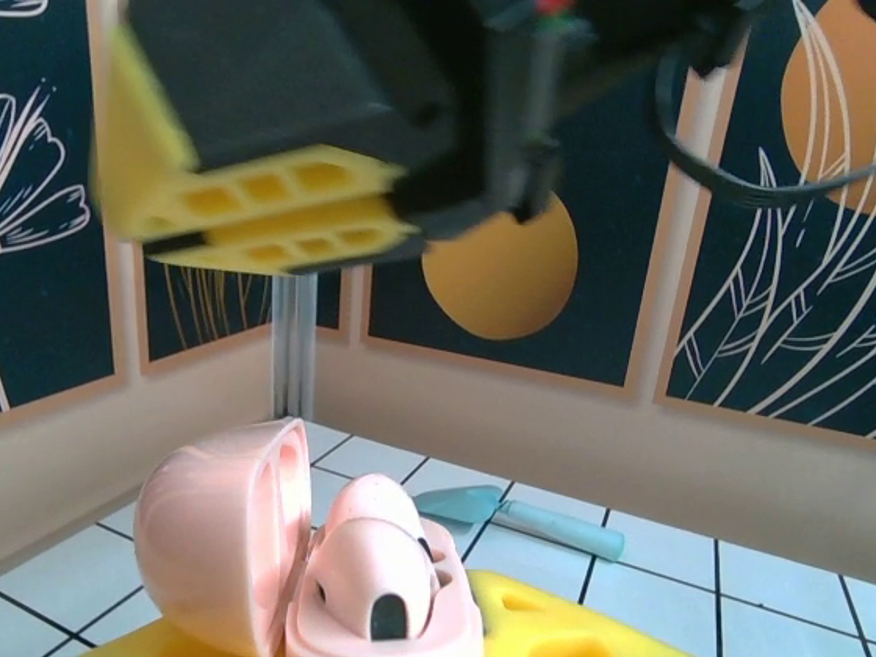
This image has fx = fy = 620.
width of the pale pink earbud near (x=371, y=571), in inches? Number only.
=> 0.5
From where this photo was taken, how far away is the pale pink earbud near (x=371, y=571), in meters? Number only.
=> 0.059
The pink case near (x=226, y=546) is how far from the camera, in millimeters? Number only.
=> 62
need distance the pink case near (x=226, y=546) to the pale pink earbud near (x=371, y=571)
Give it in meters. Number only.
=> 0.015
